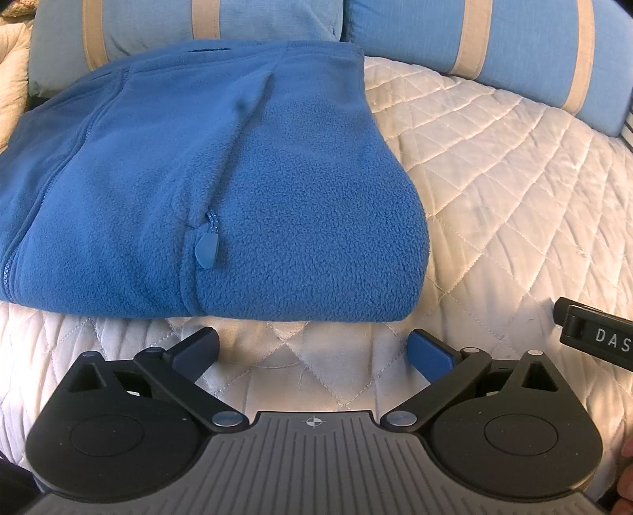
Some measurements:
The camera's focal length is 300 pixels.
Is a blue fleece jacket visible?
Yes.

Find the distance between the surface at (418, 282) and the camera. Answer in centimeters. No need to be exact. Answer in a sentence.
The depth is 12 cm.

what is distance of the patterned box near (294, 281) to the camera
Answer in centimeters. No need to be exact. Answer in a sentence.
I can't tell, because I don't see any patterned box.

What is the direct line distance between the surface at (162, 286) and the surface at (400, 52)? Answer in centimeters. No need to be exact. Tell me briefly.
Just about 42 cm.

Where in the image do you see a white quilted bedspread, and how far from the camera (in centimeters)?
(494, 178), 18 cm

